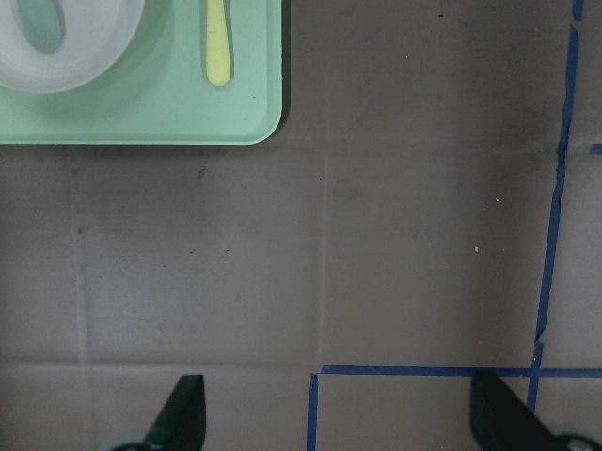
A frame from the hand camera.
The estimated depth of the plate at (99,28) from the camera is 405 millimeters.
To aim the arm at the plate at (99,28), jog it 204 millimeters left and 219 millimeters up.
